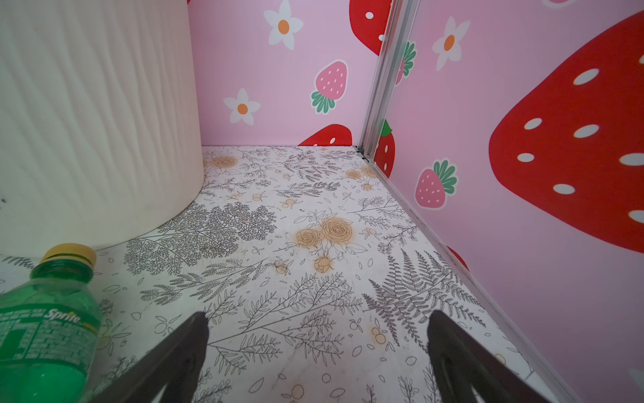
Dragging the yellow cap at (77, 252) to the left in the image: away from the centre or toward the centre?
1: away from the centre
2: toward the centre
1
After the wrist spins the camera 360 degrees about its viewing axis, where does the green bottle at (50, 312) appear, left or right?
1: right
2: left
2
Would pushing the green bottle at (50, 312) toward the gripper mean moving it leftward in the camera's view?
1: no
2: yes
1
